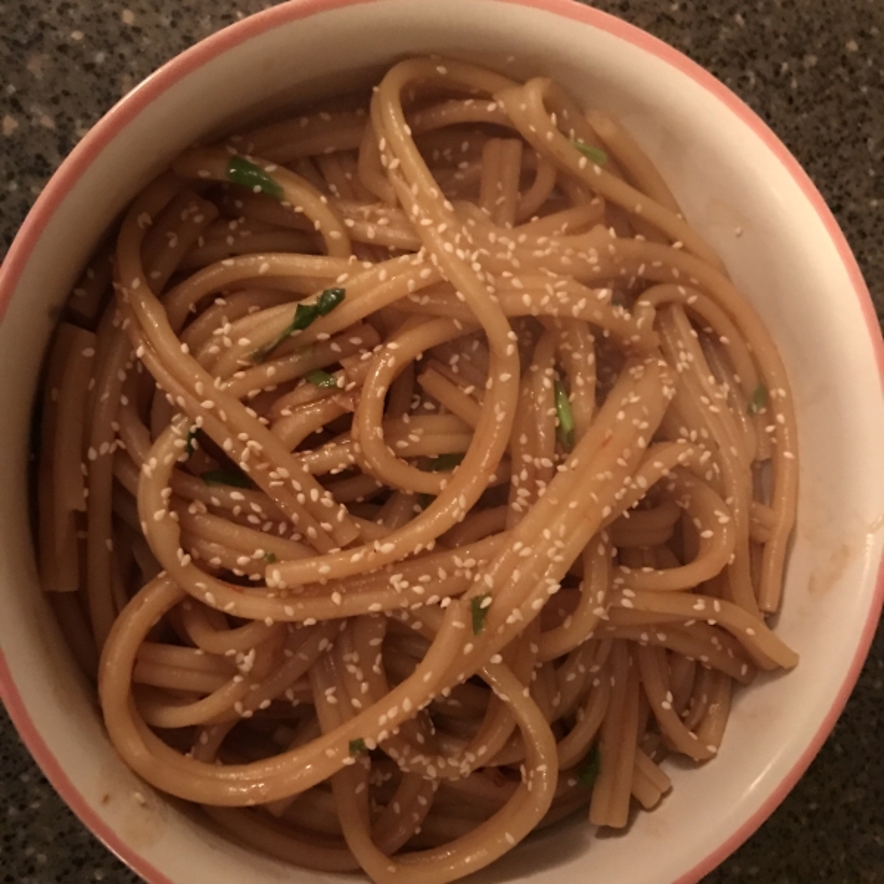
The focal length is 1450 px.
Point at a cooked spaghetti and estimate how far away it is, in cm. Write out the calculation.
Position in the image: (416, 476)
Edge pixels: (392, 877), (439, 64)
Span in pixels = sqrt((439 - 392)^2 + (877 - 64)^2) = 814 px
True span: about 12.4 cm
Depth = focal length * true span / span in pixels = 1450 * 12.4 / 814 = 22.1 cm
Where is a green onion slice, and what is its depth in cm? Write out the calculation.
Position in the image: (302, 320)
Edge pixels: (252, 360), (344, 289)
Span in pixels = sqrt((344 - 252)^2 + (360 - 289)^2) = 116 px
True span: about 1.7 cm
Depth = focal length * true span / span in pixels = 1450 * 1.7 / 116 = 21.2 cm
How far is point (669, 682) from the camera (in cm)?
23.7
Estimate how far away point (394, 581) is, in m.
0.214
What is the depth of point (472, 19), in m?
0.206
